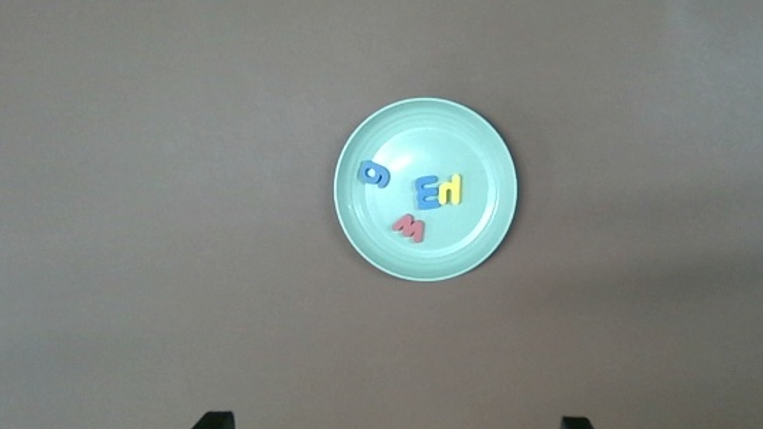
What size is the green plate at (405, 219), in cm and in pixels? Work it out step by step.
Real size ~ 19.9 cm
Opposite edges: (425, 98), (425, 280)
Size in pixels = 280 - 98 = 182 px
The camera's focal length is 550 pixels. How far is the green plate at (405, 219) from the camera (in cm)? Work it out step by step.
Depth = focal length * real size / size in pixels = 550 * 19.9 / 182 = 60.1 cm
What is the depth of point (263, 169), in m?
0.63
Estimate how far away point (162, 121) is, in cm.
63.1
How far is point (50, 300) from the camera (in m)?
0.67
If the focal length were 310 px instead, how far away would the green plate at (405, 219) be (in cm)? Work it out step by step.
Depth = focal length * real size / size in pixels = 310 * 19.9 / 182 = 33.9 cm
